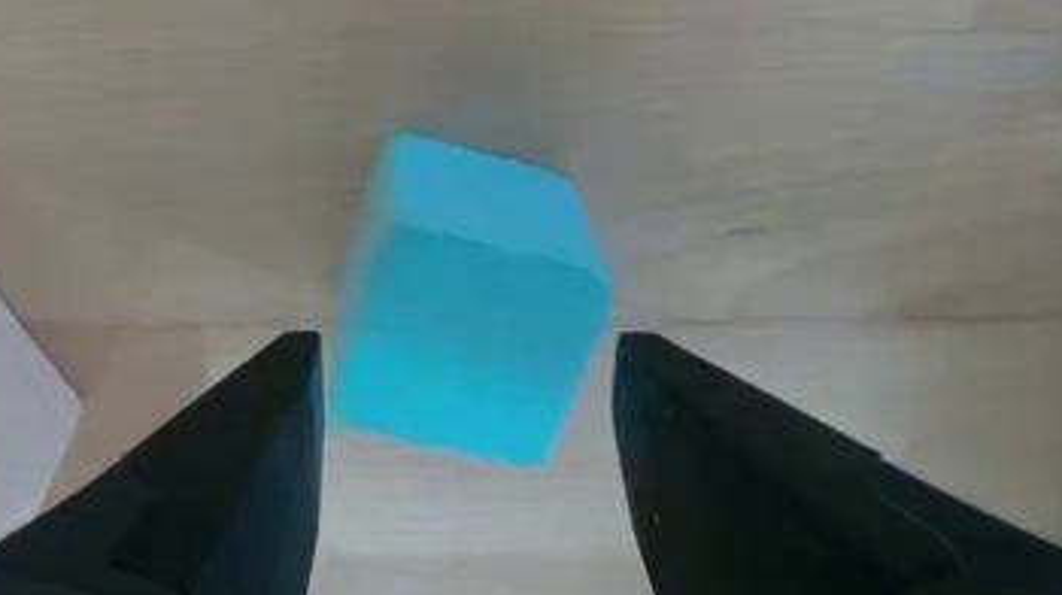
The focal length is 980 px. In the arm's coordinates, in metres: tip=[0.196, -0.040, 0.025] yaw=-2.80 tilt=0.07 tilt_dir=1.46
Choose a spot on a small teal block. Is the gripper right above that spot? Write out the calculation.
Small teal block: pixel (465, 302)
Going straight down, the gripper lands at: (488, 355)
Gap right in the image ~ -0.002 m
Gap up in the image ~ 0.006 m
Image right, in the arm's axes = (cos(yaw), sin(yaw)) = (cos(-2.80), sin(-2.80)) = (-0.942, -0.335)
Image up, in the arm's axes = (-sin(yaw), cos(yaw)) = (0.335, -0.942)
Move = gap right * image right + gap up * image up = -0.002 * (-0.942, -0.335) + 0.006 * (0.335, -0.942) = (0.004, -0.005) m
Goal = tip + move = (0.196, -0.040) + (0.004, -0.005) = (0.200, -0.045) m
Distance to move = sqrt(0.004**2 + (-0.005)**2) = 0.006 m
Lined up (within 0.02 m)? 0.006 < 0.02, so yes
